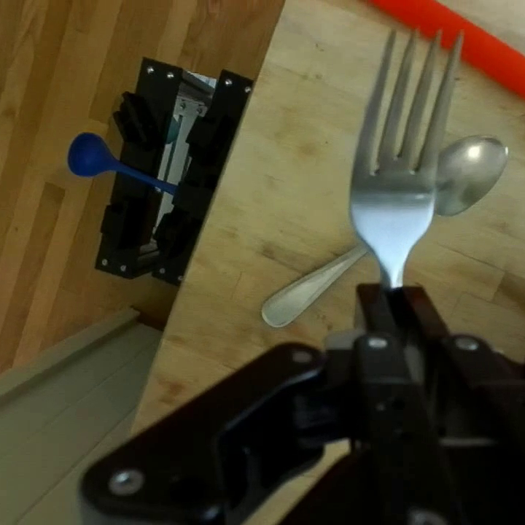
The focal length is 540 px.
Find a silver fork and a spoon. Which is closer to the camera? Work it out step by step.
Silver fork: at (391, 206), depth ≈ 17.3 cm
Spoon: at (472, 159), depth ≈ 33.0 cm
Compare the depths: 17.3 < 33.0
Answer: silver fork
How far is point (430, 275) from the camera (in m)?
0.367
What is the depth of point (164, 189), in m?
1.021
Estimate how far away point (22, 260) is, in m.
1.377
